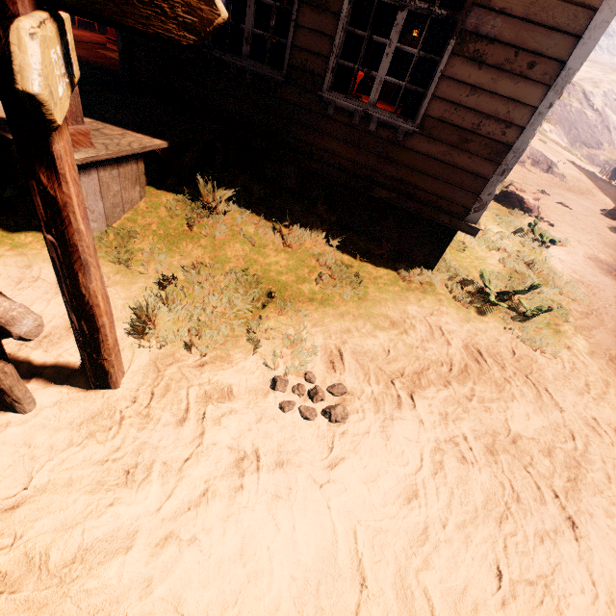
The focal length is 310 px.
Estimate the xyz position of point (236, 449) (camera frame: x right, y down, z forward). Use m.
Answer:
(-0.54, 1.08, 2.33)

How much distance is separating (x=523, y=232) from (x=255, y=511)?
914cm

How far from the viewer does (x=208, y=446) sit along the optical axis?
2273 millimetres

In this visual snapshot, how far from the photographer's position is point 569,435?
3.33m

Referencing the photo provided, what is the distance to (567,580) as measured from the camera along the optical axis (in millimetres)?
2252

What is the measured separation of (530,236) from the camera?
8.32m

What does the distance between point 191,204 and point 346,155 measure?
240 centimetres

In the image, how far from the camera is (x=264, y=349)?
122 inches

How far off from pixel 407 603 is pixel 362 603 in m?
0.32

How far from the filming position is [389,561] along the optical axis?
6.71 feet

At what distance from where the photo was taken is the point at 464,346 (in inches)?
158

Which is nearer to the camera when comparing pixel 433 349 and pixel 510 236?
pixel 433 349

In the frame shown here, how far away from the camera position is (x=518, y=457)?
9.65ft

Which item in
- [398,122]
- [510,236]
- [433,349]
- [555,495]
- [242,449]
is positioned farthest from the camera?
[510,236]

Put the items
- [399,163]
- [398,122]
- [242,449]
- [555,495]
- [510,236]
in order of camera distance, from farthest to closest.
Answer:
[510,236], [399,163], [398,122], [555,495], [242,449]

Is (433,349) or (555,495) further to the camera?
(433,349)

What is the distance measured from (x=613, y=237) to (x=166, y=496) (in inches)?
606

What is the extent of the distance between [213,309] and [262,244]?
1.34m

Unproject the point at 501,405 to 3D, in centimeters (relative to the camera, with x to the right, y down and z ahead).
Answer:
(214, 108, 340)

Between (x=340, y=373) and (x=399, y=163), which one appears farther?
(x=399, y=163)

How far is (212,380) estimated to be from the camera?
8.79ft

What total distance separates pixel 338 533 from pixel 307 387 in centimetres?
115

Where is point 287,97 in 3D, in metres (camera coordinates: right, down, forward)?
(-0.30, -3.10, 4.54)
